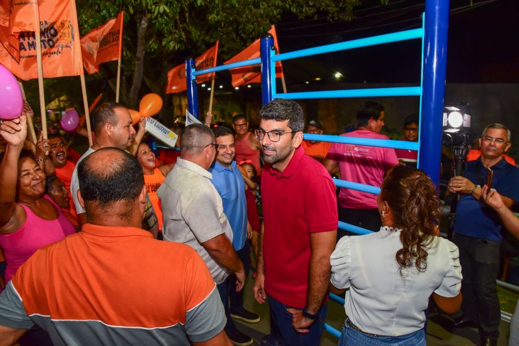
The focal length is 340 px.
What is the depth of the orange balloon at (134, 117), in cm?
461.7
